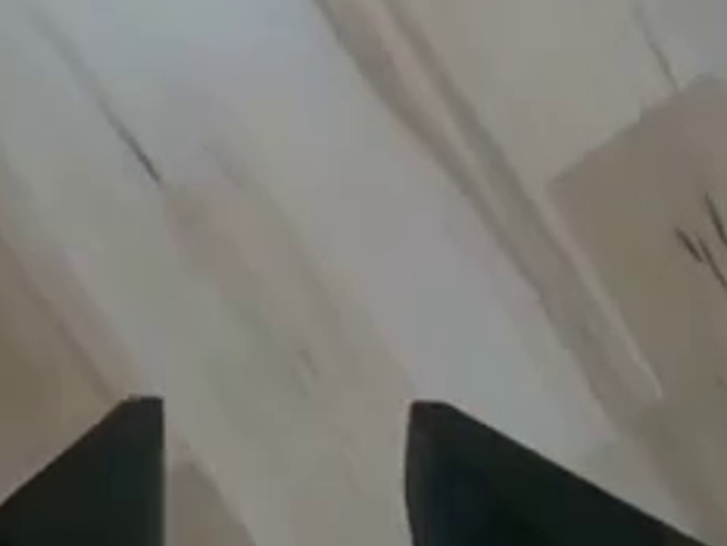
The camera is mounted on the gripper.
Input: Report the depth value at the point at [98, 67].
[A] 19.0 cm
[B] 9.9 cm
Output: [A] 19.0 cm
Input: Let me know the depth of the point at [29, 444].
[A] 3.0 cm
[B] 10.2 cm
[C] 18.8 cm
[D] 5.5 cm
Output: [C] 18.8 cm
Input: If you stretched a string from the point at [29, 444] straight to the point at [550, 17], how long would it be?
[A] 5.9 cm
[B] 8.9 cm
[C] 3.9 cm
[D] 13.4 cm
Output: [D] 13.4 cm
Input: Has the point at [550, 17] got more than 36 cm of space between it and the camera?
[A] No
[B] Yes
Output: [A] No
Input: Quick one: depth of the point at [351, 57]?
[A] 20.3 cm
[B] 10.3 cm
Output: [A] 20.3 cm
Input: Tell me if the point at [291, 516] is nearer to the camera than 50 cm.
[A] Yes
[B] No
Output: [A] Yes
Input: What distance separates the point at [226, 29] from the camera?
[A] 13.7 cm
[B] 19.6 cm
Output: [B] 19.6 cm
